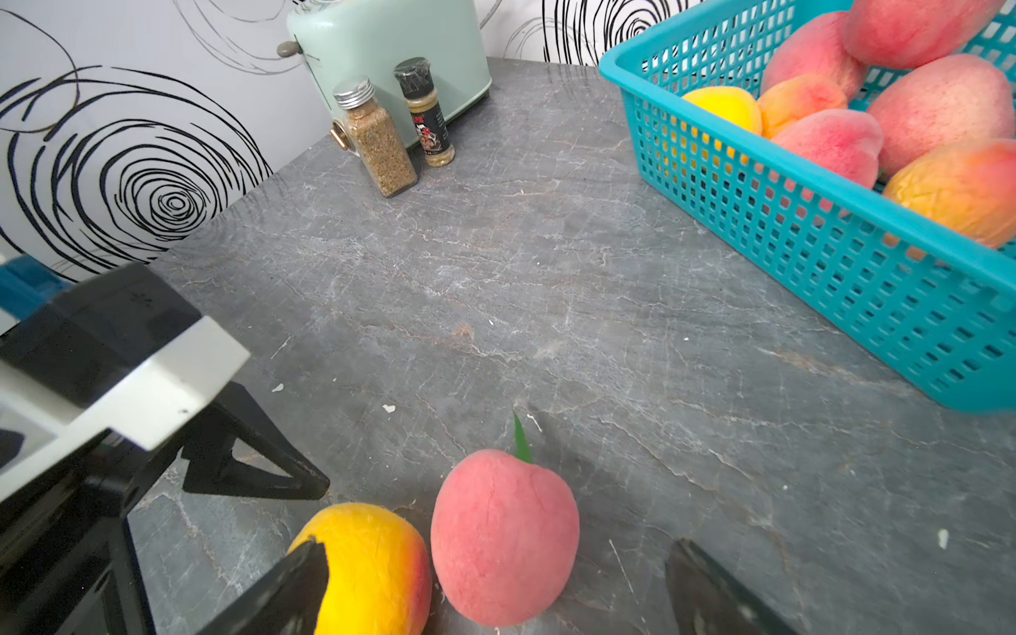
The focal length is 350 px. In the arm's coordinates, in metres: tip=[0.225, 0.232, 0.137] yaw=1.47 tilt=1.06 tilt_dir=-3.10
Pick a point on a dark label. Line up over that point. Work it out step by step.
Dark label: pixel (432, 130)
Where the gripper would land: (541, 535)
Offset right in the image ≈ -0.116 m
Offset up in the image ≈ 0.401 m
Image right, in the arm's axes = (cos(yaw), sin(yaw)) = (cos(1.47), sin(1.47)) = (0.101, 0.995)
Image up, in the arm's axes = (-sin(yaw), cos(yaw)) = (-0.995, 0.101)
Move = offset right × image right + offset up × image up = -0.116 × (0.101, 0.995) + 0.401 × (-0.995, 0.101) = (-0.411, -0.075) m
Target = tip + move = (0.225, 0.232) + (-0.411, -0.075) = (-0.186, 0.157) m
Distance to move = √((-0.411)² + (-0.075)²) = 0.418 m
Already lined up (within 0.02 m)? 0.418 ≥ 0.02, so no
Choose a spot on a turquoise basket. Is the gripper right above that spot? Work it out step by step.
Turquoise basket: pixel (894, 311)
Where the gripper would land: (541, 535)
Offset right in the image ≈ 0.196 m
Offset up in the image ≈ 0.099 m
Image right, in the arm's axes = (cos(yaw), sin(yaw)) = (cos(1.47), sin(1.47)) = (0.101, 0.995)
Image up, in the arm's axes = (-sin(yaw), cos(yaw)) = (-0.995, 0.101)
Move = offset right × image right + offset up × image up = 0.196 × (0.101, 0.995) + 0.099 × (-0.995, 0.101) = (-0.079, 0.205) m
Target = tip + move = (0.225, 0.232) + (-0.079, 0.205) = (0.146, 0.437) m
Distance to move = √((-0.079)² + 0.205²) = 0.220 m
Lined up (within 0.02 m)? 0.220 ≥ 0.02, so no
